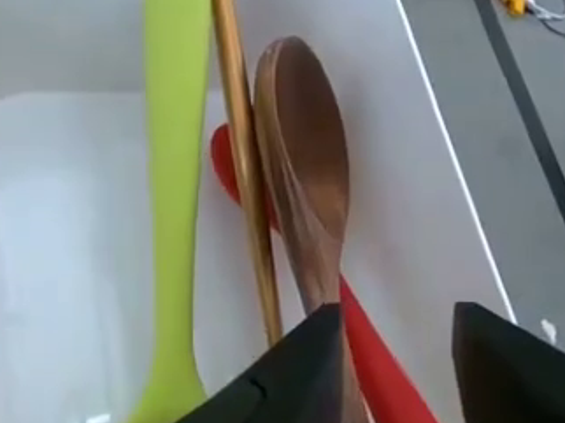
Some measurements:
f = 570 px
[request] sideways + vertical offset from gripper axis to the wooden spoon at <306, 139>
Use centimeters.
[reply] Left 2.1 centimeters, up 2.2 centimeters
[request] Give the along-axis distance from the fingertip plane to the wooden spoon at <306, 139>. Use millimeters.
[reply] 67 millimeters
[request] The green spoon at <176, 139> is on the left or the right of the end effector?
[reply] Left
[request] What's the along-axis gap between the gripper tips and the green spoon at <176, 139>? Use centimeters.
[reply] 4.6 centimeters
